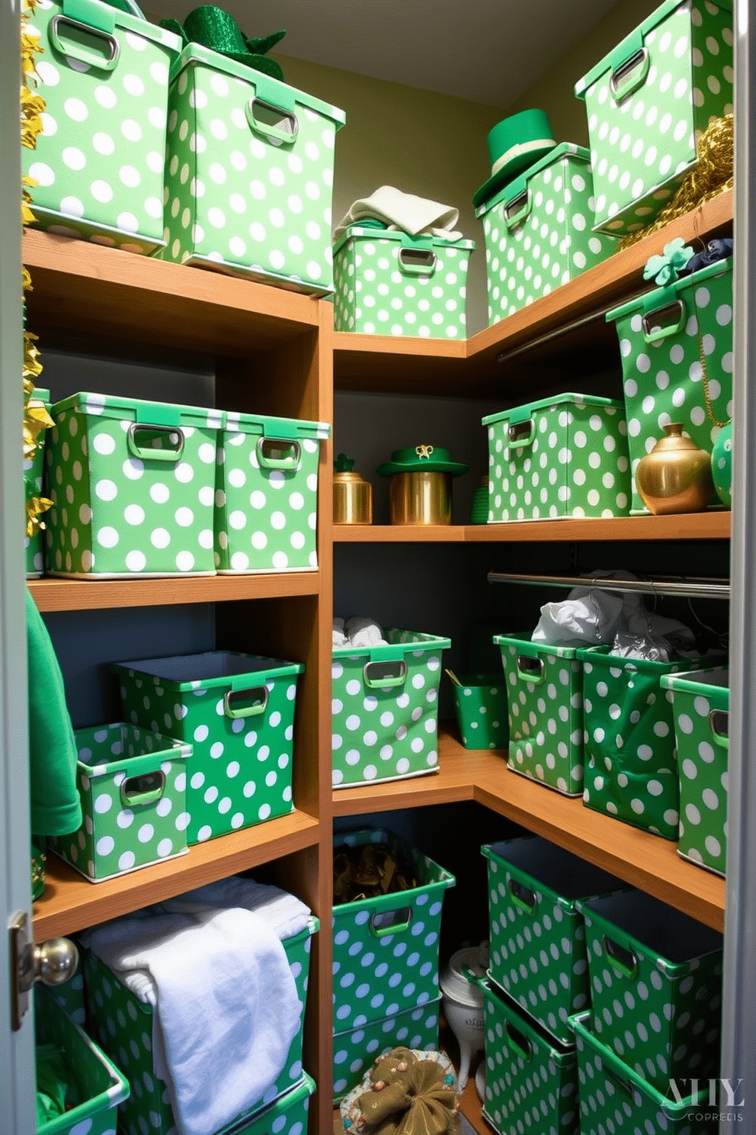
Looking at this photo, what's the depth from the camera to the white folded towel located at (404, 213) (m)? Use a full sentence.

The estimated depth of the white folded towel located at (404, 213) from the camera is 2.253m.

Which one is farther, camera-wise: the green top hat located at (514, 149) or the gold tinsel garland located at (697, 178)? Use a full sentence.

As for the green top hat located at (514, 149) and the gold tinsel garland located at (697, 178), the farther away is the green top hat.

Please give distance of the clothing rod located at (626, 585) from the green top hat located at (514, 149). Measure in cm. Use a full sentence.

As the crow flies, the clothing rod located at (626, 585) to the green top hat located at (514, 149) is 103.4cm.

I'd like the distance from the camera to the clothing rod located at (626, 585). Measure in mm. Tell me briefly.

The depth of the clothing rod located at (626, 585) is 1922mm.

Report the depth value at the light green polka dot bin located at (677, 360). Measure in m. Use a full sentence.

In camera coordinates, the light green polka dot bin located at (677, 360) has a depth of 1.705m.

